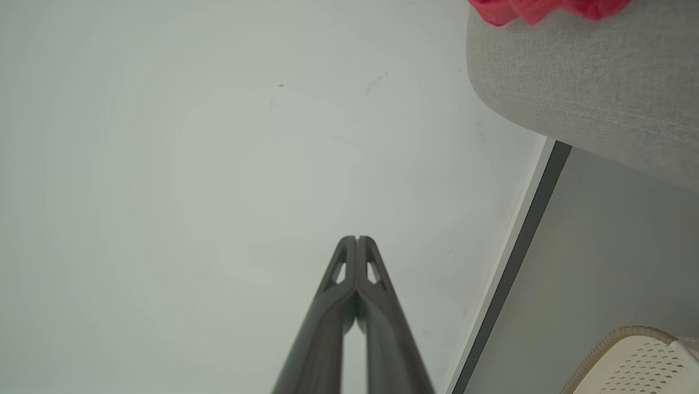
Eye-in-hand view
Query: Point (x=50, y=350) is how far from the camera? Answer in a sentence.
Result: Point (x=50, y=350) lies at roughly 77.8 centimeters from the camera.
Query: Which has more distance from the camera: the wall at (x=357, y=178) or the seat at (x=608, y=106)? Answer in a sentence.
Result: Of the seat at (x=608, y=106) and the wall at (x=357, y=178), the one with the larger depth is the wall.
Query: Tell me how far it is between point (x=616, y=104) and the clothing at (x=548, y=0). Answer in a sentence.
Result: The clothing at (x=548, y=0) lies at a distance from point (x=616, y=104) of about 8.2 centimeters.
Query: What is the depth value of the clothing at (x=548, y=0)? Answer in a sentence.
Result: The clothing at (x=548, y=0) appears at a camera distance of 16.1 centimeters.
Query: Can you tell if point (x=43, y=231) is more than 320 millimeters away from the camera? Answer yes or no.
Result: Yes.
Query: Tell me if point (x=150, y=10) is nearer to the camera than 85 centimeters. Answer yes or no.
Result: Yes.
